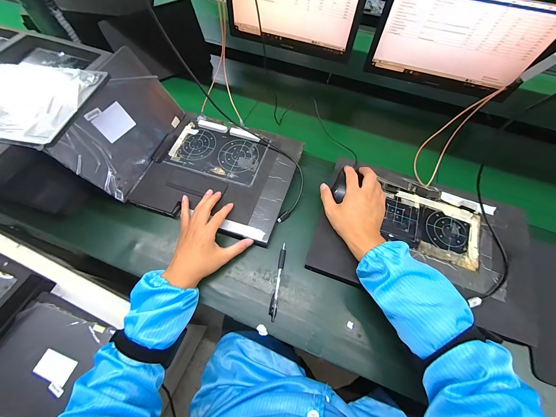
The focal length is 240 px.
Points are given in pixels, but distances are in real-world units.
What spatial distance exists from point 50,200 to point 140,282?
0.801 feet

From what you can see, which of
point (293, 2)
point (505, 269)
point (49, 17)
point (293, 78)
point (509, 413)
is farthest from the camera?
point (293, 78)

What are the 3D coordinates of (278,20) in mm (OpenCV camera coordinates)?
(1, -508, 636)

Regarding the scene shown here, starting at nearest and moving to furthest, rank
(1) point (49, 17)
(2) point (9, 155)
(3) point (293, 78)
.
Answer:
(2) point (9, 155) < (1) point (49, 17) < (3) point (293, 78)

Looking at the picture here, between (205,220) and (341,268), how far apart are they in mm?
262

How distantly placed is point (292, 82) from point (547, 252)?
933 millimetres

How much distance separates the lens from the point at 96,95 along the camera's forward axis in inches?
16.60

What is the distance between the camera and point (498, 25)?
49.1cm

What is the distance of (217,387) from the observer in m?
0.477

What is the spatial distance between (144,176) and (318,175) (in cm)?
38.0

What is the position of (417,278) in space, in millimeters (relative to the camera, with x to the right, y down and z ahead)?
(207, 105, 351)

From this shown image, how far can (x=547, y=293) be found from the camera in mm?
536

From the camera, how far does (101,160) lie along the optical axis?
1.446ft

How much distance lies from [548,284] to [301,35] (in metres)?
0.860

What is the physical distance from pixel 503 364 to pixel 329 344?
0.711ft

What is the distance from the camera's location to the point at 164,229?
482 millimetres

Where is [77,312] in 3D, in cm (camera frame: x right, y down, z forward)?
(-43.2, 22.4, 50.8)

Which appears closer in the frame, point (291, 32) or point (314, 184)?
point (314, 184)

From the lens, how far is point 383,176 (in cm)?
51.9

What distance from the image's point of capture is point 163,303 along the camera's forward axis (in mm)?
369

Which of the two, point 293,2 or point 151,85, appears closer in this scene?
point 151,85

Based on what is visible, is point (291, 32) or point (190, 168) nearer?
point (190, 168)

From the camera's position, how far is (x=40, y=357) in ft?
1.443
